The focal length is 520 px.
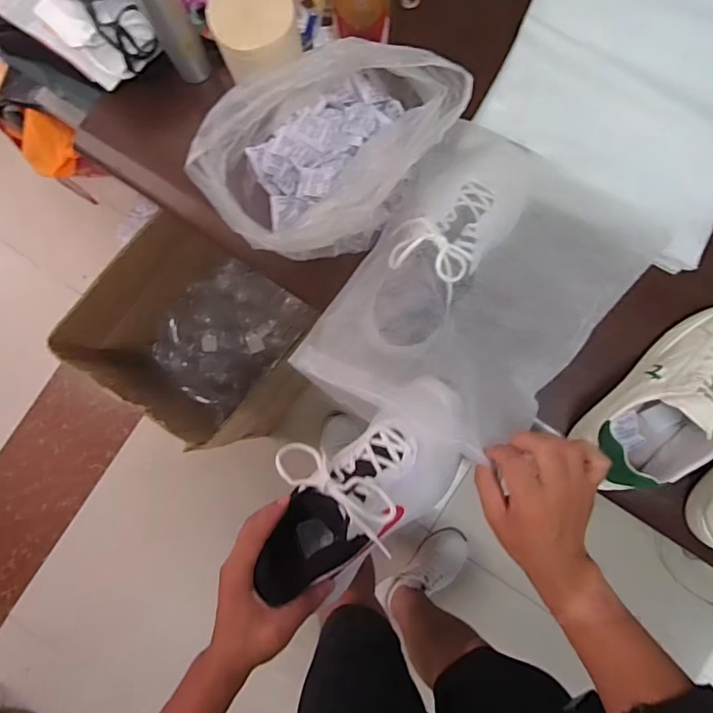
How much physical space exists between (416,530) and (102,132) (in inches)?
47.88

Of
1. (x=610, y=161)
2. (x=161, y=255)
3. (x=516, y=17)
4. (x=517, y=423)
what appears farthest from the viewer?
(x=161, y=255)

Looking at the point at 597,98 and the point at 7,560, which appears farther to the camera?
the point at 7,560

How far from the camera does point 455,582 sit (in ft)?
4.53

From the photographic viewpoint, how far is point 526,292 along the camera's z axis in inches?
21.10

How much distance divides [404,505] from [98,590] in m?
1.35

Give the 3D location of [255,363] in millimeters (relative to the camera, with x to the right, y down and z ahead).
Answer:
(-228, 16, 1166)

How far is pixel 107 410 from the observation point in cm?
144.4

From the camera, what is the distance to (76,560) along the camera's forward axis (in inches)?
57.09

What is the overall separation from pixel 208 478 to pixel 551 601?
120.4cm

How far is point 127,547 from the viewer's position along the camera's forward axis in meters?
1.48

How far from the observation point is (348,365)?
1.753 feet

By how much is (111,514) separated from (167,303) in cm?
75.1

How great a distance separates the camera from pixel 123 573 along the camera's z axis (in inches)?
58.48

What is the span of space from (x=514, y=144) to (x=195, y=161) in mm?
362

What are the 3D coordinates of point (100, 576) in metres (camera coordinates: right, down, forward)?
(-0.730, 0.627, 1.473)

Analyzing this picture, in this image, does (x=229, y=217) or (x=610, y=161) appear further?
(x=610, y=161)

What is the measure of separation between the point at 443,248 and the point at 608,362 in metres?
0.27

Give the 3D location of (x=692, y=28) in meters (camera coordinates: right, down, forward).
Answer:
(0.402, -0.393, 0.618)

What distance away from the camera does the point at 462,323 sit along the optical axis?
0.52m

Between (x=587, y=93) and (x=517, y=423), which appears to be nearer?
(x=517, y=423)

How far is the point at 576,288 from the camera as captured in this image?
0.54m

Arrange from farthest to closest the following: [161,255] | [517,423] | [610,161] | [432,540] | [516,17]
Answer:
[432,540], [161,255], [516,17], [610,161], [517,423]
